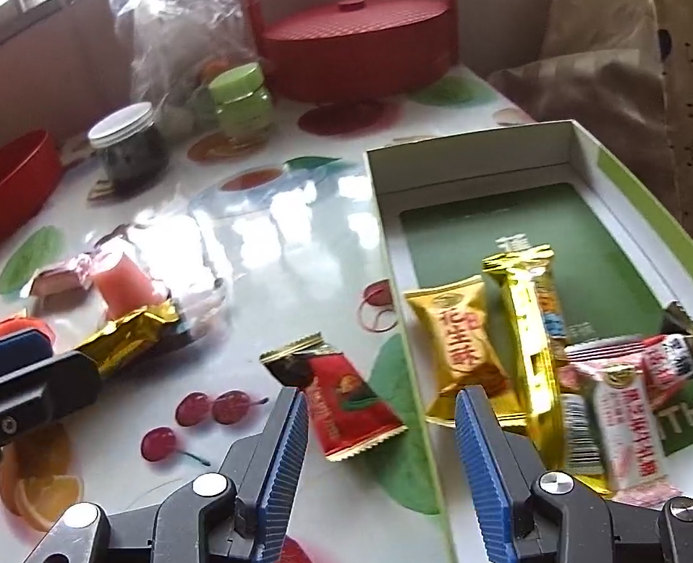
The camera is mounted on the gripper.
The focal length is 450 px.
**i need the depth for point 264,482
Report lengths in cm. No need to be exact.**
Its depth is about 8 centimetres.

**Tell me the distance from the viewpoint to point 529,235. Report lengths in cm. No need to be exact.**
24 centimetres from the camera.

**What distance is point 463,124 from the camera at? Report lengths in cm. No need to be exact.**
Estimated at 35 centimetres.

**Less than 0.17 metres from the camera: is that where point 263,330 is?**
No

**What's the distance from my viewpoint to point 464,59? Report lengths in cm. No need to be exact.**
Approximately 62 centimetres.

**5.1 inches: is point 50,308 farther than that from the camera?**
Yes

